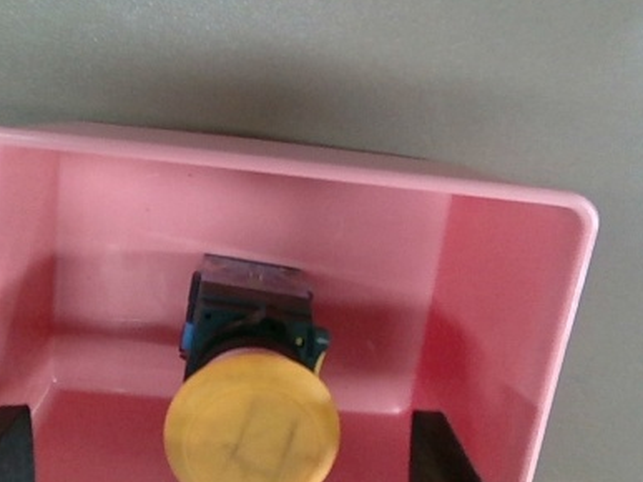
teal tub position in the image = Teal tub not visible.
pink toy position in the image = Not in this picture.
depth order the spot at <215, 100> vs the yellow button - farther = The spot at <215, 100>.
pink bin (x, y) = <266, 165>
